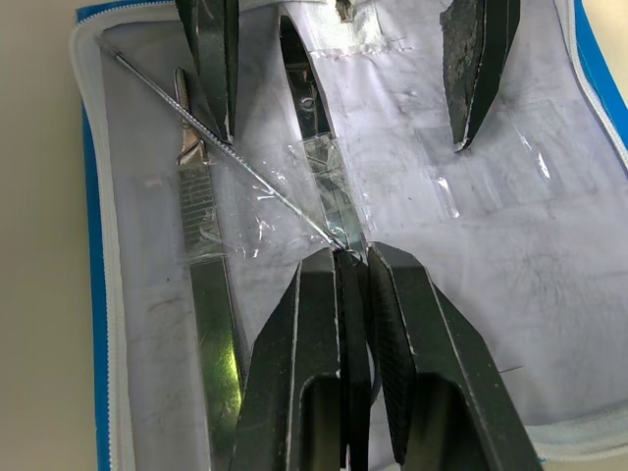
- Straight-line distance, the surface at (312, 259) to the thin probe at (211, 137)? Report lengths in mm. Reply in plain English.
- About 62 mm.
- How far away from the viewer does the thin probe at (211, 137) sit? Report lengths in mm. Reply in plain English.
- Maybe 126 mm.
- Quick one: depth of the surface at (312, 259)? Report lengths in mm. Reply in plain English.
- The surface at (312, 259) sits about 89 mm away.
